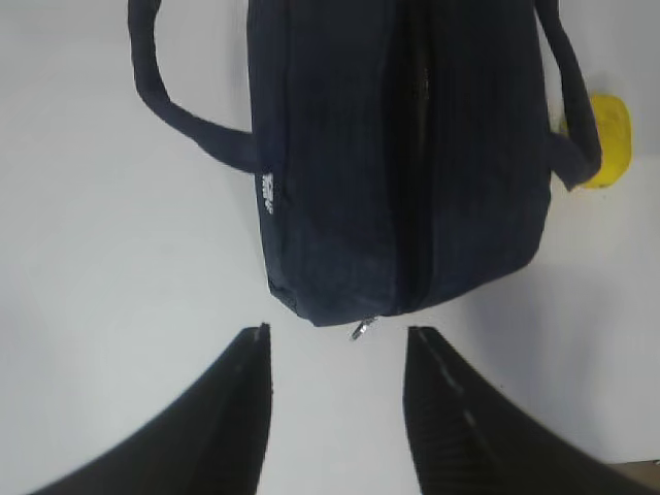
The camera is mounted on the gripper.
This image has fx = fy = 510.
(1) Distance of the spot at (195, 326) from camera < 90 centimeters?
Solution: Yes.
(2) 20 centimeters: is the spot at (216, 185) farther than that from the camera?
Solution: Yes.
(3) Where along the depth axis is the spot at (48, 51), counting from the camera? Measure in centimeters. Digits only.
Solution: 39.3
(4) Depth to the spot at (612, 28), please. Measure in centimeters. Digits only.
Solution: 41.1
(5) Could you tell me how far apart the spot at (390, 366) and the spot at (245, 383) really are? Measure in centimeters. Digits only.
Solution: 31.8
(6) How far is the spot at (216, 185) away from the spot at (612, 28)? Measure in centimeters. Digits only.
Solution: 34.0
